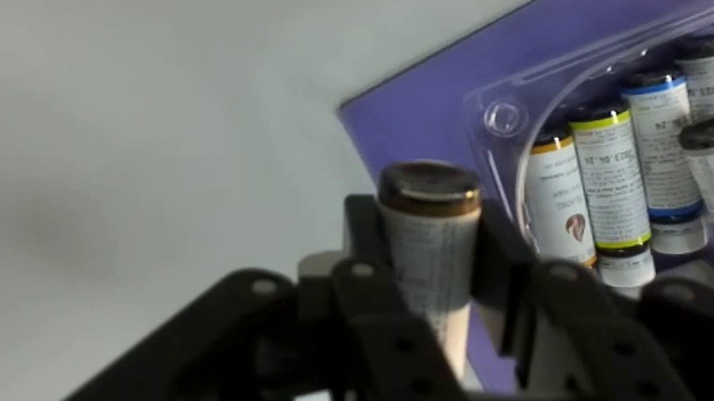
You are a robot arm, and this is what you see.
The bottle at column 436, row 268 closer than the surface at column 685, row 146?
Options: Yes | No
Yes

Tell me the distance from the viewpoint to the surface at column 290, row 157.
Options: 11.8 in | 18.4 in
11.8 in

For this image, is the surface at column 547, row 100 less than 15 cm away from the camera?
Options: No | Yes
No

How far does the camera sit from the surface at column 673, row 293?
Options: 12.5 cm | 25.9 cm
12.5 cm

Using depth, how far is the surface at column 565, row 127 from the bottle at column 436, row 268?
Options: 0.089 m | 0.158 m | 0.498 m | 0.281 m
0.158 m

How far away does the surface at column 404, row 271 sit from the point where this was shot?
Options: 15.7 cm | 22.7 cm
15.7 cm

